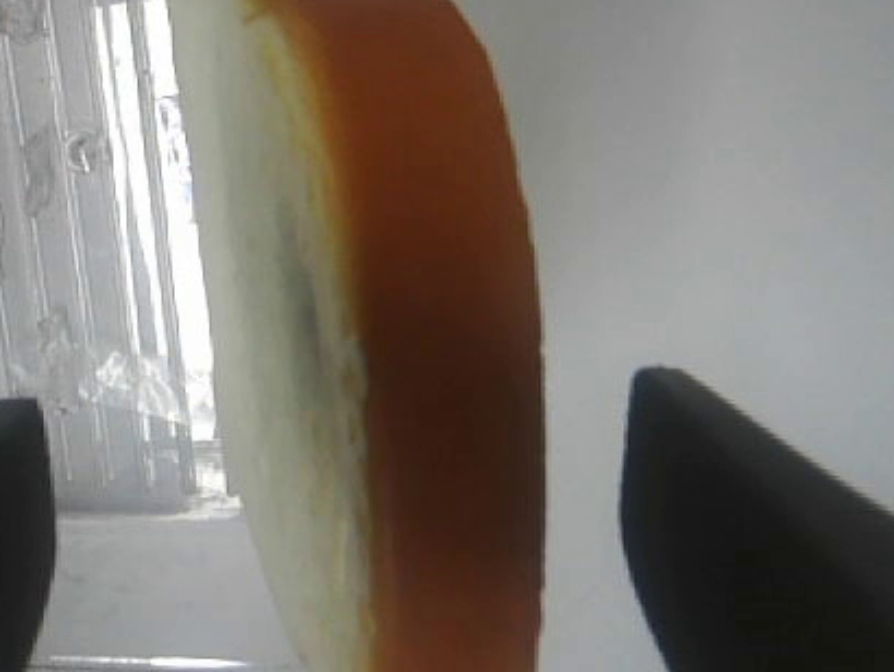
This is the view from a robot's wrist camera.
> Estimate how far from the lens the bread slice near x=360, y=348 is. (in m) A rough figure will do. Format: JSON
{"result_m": 0.11}
